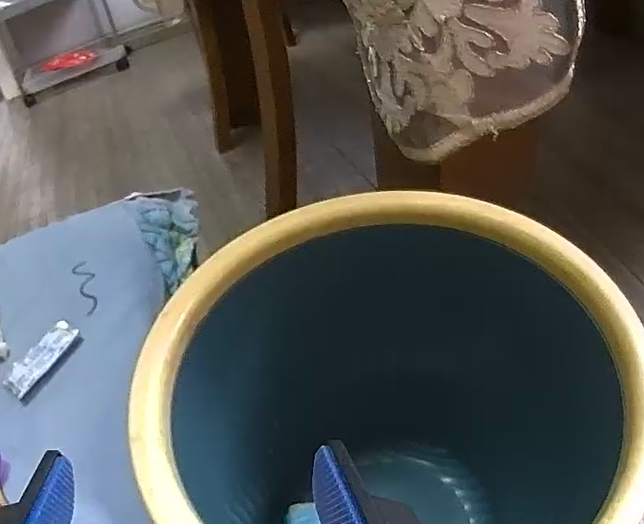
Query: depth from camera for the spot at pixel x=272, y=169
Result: It's about 0.663 metres away.
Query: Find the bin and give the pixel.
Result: x=401, y=232
